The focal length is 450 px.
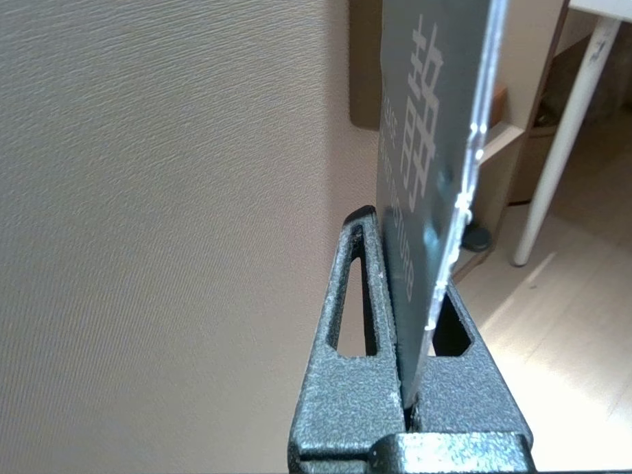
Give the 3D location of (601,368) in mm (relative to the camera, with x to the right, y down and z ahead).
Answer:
(665, 306, 1000)

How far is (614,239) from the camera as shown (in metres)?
1.262

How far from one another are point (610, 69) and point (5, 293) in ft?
6.060

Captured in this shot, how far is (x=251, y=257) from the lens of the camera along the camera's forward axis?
0.712ft

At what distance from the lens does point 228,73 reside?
156 millimetres

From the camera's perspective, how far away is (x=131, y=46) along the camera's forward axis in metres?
0.133

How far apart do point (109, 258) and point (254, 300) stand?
0.086m

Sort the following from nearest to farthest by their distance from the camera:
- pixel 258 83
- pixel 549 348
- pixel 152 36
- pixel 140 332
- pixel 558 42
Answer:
pixel 152 36 < pixel 258 83 < pixel 140 332 < pixel 558 42 < pixel 549 348

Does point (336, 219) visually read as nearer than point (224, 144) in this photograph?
No

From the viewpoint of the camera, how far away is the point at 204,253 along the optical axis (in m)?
0.197

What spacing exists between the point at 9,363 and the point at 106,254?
2.07 inches

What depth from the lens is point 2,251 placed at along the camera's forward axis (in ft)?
0.469

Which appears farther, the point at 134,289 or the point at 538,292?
the point at 538,292

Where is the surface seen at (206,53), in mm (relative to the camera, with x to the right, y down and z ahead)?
(-36, -59, 148)

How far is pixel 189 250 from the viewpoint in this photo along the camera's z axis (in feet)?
0.624

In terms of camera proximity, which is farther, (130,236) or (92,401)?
(92,401)

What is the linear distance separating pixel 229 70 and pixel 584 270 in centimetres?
130.1

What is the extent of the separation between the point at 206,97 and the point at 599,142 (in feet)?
5.900

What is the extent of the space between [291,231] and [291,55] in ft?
0.283

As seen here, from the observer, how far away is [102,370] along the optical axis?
19.7 cm

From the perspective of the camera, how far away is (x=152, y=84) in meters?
0.143

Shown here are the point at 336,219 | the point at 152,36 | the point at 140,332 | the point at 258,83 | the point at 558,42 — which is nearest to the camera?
the point at 152,36

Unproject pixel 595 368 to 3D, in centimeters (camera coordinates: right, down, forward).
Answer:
(65.2, 30.6, 100.1)
